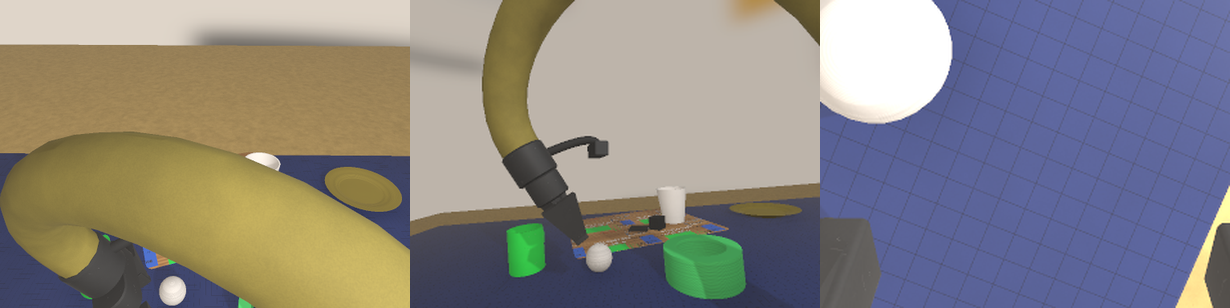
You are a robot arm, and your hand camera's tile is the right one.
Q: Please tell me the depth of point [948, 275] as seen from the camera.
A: Approx. 0.212 metres.
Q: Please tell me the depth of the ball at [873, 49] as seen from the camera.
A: Approx. 0.149 metres.
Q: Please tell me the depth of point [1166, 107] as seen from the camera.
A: Approx. 0.202 metres.
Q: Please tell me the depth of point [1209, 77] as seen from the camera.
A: Approx. 0.200 metres.
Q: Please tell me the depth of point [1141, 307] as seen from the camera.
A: Approx. 0.217 metres.
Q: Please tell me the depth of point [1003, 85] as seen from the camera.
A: Approx. 0.198 metres.
